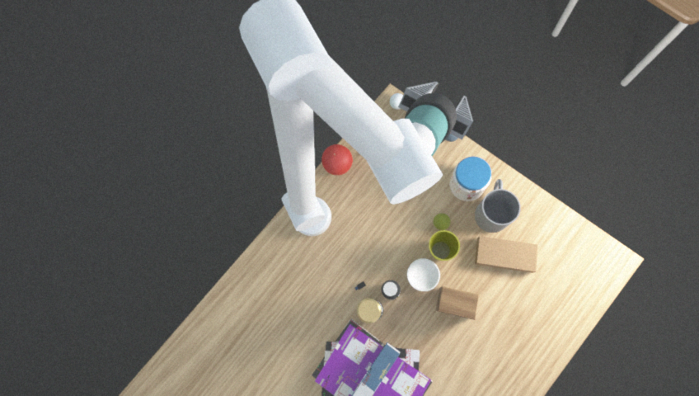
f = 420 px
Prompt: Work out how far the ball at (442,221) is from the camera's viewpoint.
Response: 1034 mm

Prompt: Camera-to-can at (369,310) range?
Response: 915 mm

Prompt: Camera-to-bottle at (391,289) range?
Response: 929 mm

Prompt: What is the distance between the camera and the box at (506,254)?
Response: 1009 mm

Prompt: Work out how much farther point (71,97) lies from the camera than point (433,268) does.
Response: 1193 mm

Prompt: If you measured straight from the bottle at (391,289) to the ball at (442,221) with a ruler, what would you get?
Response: 224 mm

